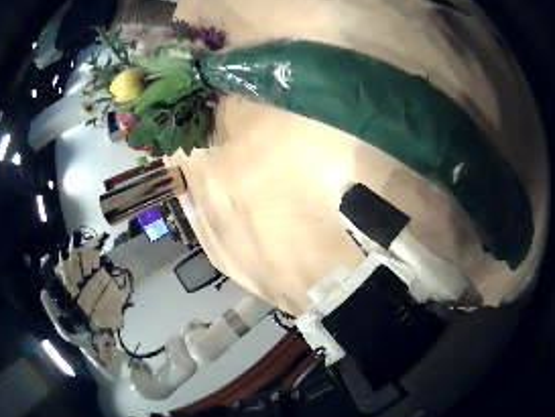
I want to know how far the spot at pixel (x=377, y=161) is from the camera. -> ~3.7 inches
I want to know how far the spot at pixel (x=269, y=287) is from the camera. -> ~13.2 inches
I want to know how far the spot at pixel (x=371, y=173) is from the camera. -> ~3.9 inches
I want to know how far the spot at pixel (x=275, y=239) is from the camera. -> ~8.7 inches
